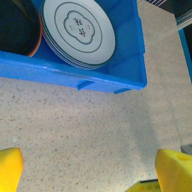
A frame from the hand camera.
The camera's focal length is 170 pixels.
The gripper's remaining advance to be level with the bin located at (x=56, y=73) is 15.1 centimeters.
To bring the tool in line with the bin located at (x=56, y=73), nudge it left.
